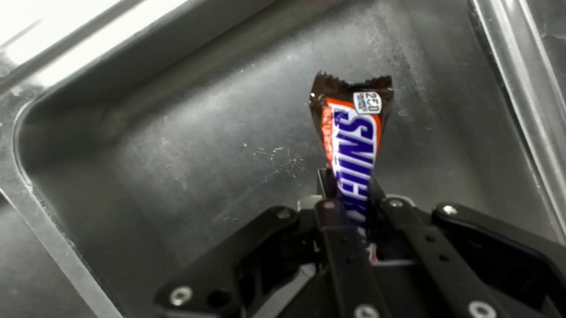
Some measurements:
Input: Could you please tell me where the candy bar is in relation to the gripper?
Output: The candy bar is between the fingers of the gripper.
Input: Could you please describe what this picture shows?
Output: A black robotic gripper is holding a Snickers bar over a grey metal tray or bin.
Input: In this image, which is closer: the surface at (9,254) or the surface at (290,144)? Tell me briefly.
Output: The surface at (290,144) is closer.
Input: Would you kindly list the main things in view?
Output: A wrapped candy bar, a black gripper and a metal bin.
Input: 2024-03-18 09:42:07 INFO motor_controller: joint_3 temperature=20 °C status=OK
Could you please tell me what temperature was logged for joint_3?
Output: 20 °C
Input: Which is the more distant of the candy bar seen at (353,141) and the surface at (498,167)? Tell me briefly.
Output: My answer is the surface at (498,167).
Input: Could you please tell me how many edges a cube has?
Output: 12 edges
